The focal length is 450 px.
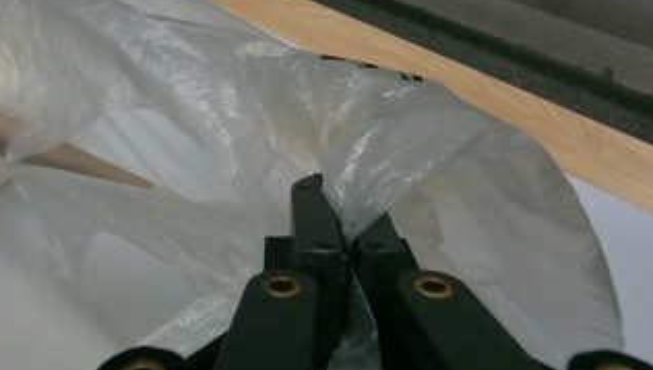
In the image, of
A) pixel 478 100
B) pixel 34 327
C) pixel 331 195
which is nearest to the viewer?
pixel 331 195

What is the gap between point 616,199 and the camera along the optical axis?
392 millimetres

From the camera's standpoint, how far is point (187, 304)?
1.053 ft

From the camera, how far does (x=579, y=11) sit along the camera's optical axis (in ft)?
4.856

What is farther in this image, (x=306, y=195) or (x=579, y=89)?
(x=579, y=89)

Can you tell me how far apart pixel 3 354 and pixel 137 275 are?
10.2 cm

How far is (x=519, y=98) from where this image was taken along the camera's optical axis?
0.476 meters

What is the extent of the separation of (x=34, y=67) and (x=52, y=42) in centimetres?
1.4

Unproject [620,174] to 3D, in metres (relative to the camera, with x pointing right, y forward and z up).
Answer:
(0.265, 0.430, 0.010)

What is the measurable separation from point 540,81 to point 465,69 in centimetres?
94.6

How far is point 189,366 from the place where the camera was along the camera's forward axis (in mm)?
57

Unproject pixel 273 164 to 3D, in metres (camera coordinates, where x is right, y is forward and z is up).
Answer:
(-0.019, 0.155, 0.007)

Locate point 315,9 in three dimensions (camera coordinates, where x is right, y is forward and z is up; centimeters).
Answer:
(-1.5, 53.8, 21.3)

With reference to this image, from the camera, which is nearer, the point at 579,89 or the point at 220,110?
the point at 220,110

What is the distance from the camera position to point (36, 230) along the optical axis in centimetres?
34.7

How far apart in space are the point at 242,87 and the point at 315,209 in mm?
81

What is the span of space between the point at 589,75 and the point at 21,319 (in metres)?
1.462

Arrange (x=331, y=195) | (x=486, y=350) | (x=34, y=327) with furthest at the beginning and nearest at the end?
(x=34, y=327), (x=331, y=195), (x=486, y=350)

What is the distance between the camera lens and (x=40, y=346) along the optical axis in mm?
301

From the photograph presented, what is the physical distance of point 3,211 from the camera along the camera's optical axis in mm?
353

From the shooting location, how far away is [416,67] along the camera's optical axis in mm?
493

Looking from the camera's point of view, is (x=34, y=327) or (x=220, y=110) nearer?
(x=220, y=110)

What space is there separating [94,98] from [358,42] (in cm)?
38.8
